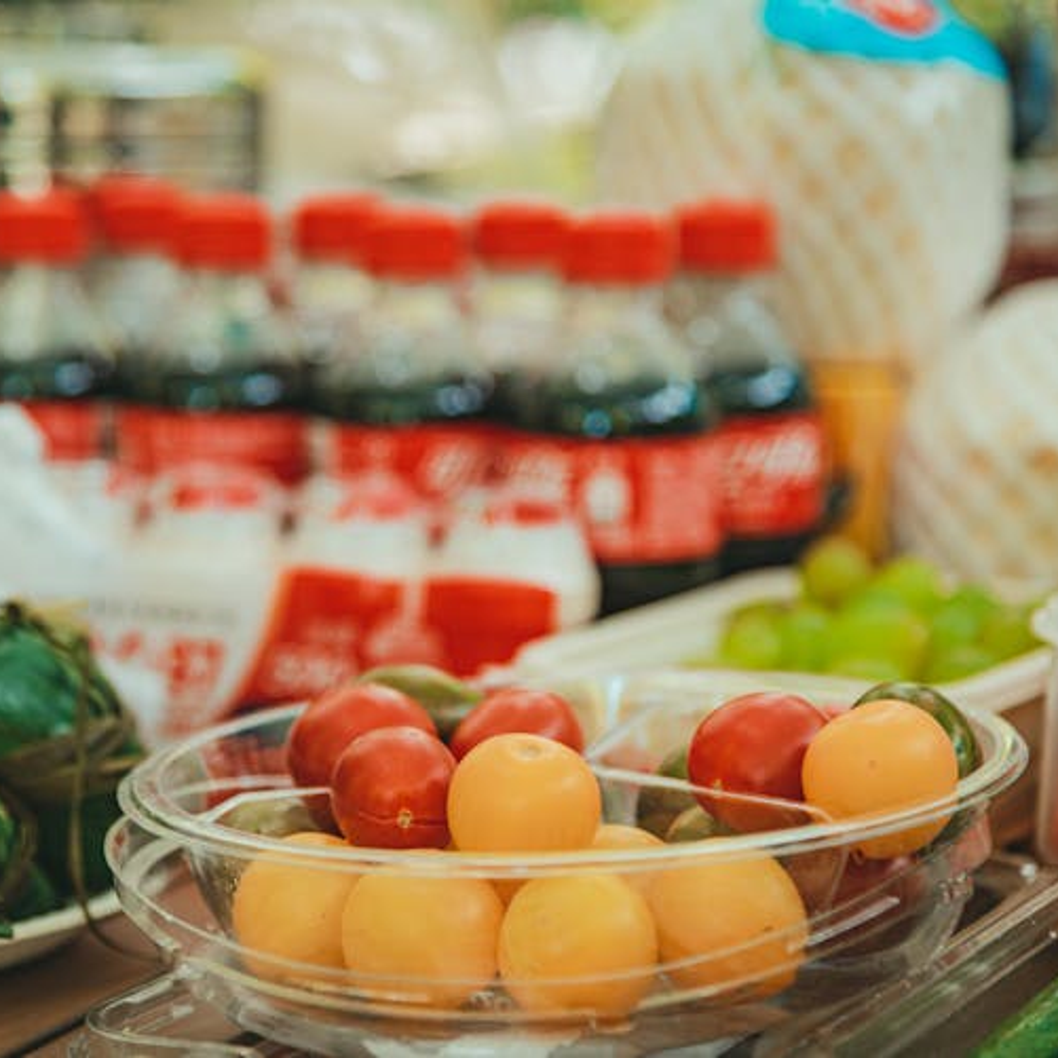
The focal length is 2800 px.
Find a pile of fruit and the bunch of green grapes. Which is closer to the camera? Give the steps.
Pile of fruit: pixel (567, 809), depth ≈ 53.2 cm
Bunch of green grapes: pixel (877, 621), depth ≈ 72.2 cm
Compare the depths: 53.2 < 72.2
Closer: pile of fruit
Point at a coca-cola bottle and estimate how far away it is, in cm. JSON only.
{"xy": [626, 419], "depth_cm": 79.7}
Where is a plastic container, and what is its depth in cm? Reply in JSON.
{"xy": [704, 632], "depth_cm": 78.2}
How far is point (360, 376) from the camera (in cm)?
83.2
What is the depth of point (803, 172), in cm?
88.4
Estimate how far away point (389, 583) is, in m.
0.755
